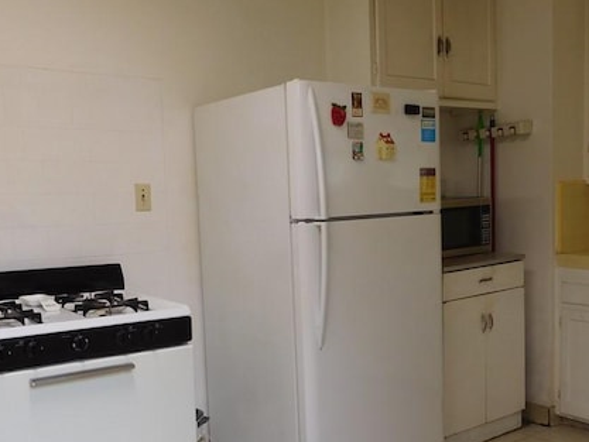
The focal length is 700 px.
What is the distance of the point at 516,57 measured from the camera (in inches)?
137

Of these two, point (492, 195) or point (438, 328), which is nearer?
point (438, 328)

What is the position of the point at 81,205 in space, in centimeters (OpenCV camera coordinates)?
(-80, -6, 264)

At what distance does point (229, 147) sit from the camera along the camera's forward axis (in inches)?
105

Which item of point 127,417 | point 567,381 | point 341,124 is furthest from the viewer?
point 567,381

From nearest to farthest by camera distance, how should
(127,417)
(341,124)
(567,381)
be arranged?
(127,417) → (341,124) → (567,381)

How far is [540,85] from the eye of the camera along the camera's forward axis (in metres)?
3.39

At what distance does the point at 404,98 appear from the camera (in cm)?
265

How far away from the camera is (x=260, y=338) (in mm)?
2590

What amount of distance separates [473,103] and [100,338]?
2244 mm

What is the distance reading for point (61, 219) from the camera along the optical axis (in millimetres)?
2594

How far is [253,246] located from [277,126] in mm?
457

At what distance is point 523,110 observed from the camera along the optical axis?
3.47 meters

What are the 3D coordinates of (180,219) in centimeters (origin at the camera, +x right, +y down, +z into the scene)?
(-47, 0, 288)

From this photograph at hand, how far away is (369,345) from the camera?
254 centimetres

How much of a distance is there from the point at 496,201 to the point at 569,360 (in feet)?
2.87

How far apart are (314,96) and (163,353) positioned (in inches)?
38.5

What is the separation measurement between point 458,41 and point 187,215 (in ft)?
5.12

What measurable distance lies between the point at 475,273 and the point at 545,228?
1.76ft

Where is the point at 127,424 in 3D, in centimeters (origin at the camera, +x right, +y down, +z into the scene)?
(-50, 61, 206)

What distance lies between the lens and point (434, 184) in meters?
2.75

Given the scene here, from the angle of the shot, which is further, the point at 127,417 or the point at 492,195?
the point at 492,195
